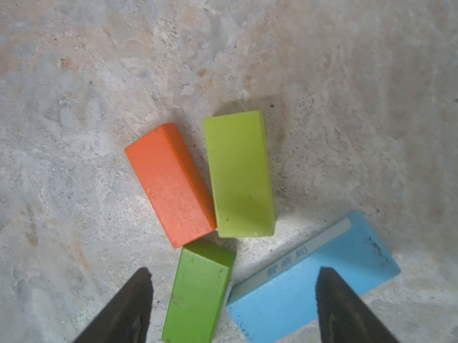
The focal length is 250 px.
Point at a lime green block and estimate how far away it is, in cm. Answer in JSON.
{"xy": [239, 173], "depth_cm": 12.9}
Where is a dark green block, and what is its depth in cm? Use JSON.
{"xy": [196, 293], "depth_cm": 14.4}
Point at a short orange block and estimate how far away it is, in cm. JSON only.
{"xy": [170, 185], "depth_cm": 13.9}
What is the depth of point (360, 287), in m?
0.121
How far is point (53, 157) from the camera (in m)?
0.174
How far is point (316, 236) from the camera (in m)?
0.135
